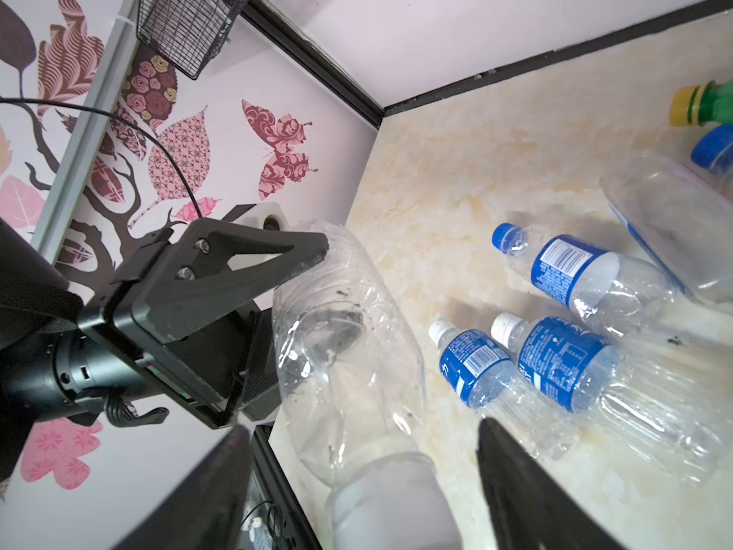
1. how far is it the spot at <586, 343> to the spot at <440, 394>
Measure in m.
Around 0.190 metres.
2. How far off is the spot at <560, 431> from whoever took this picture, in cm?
28.9 centimetres from the camera.
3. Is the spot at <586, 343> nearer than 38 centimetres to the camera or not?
yes
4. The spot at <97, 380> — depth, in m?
Around 0.161 metres.
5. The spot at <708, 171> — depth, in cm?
Roughly 23.4 centimetres from the viewpoint.
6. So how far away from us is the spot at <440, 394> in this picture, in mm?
About 392 millimetres from the camera.
